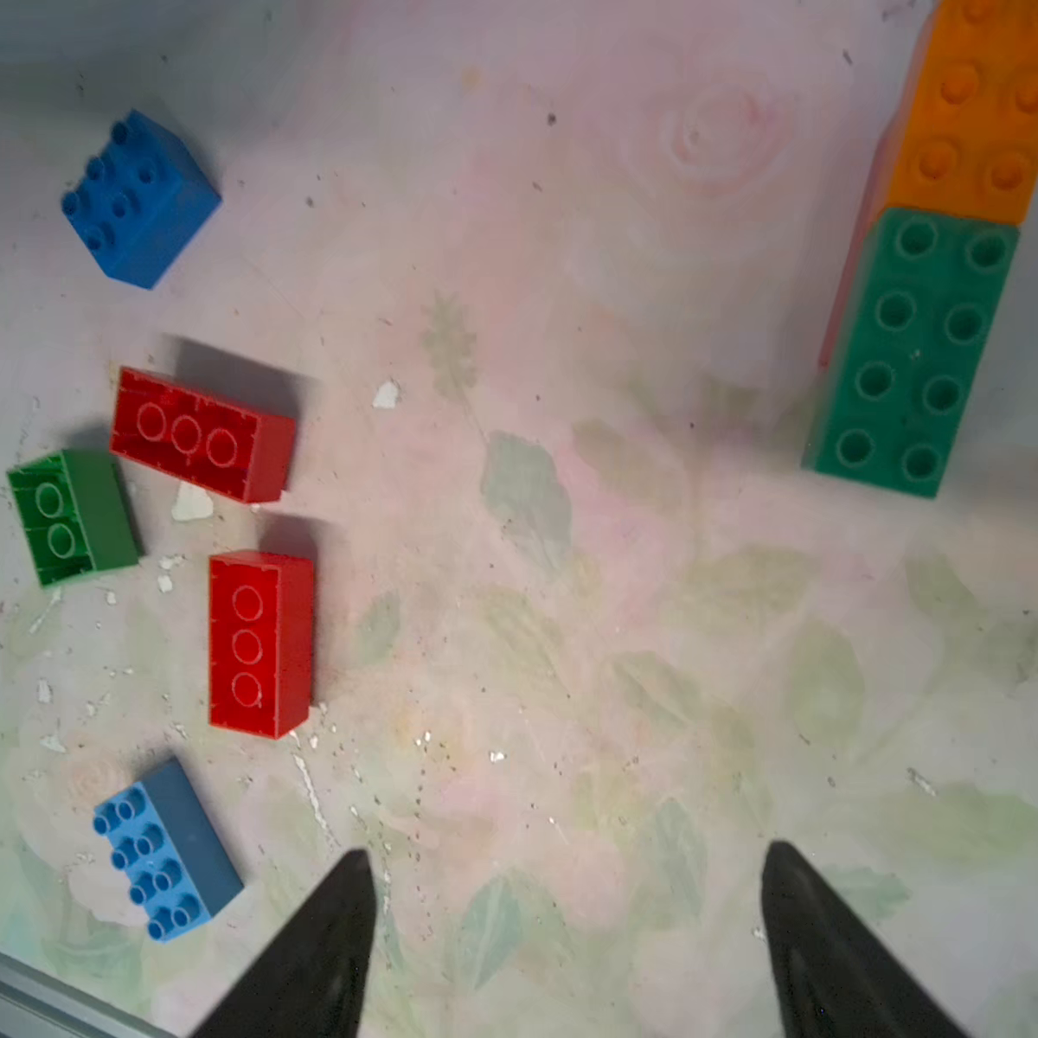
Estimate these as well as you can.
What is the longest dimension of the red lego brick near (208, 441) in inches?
2.8
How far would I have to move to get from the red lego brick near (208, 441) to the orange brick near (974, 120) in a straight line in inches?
10.0
